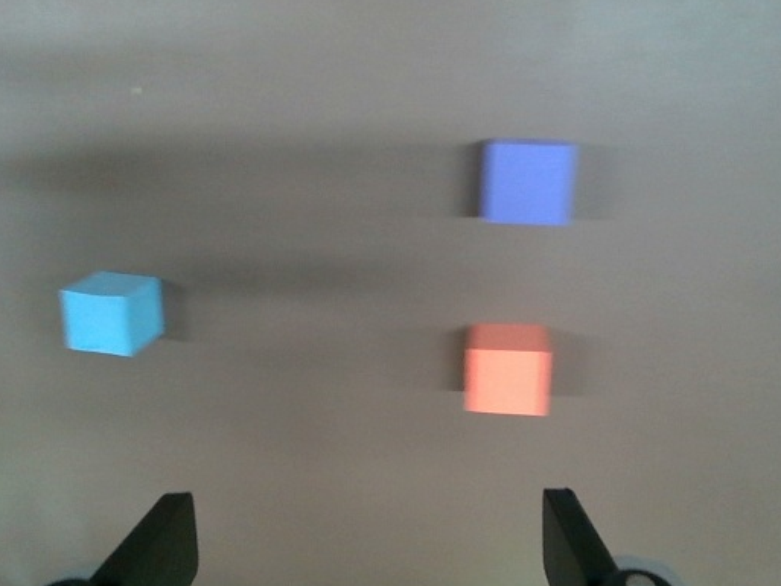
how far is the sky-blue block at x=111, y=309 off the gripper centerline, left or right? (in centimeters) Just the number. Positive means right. -25.2
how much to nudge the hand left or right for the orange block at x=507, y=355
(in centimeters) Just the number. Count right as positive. +9.6
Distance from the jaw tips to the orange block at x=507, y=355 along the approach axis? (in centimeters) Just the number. 32.3
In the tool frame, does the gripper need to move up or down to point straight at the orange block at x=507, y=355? down
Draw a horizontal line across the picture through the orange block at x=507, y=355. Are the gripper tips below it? yes
